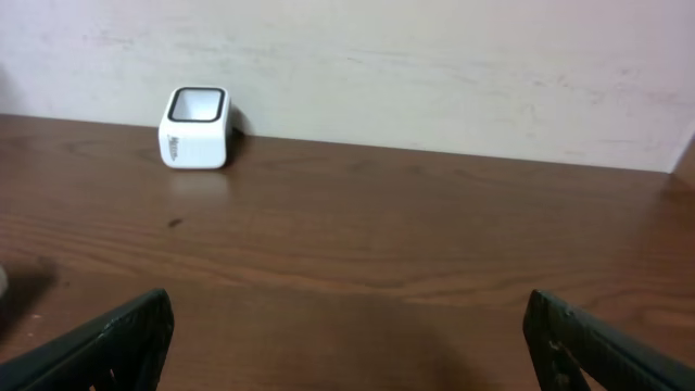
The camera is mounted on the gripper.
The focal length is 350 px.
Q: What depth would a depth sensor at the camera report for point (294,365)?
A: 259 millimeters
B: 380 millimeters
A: A
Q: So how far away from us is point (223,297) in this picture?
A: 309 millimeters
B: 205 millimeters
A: A
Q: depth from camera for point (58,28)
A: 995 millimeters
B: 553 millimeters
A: B
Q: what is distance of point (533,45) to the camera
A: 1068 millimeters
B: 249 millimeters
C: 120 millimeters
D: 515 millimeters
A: D
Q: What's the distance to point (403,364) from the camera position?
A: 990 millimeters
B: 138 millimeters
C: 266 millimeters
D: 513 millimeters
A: C
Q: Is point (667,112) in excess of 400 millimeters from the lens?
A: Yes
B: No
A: A
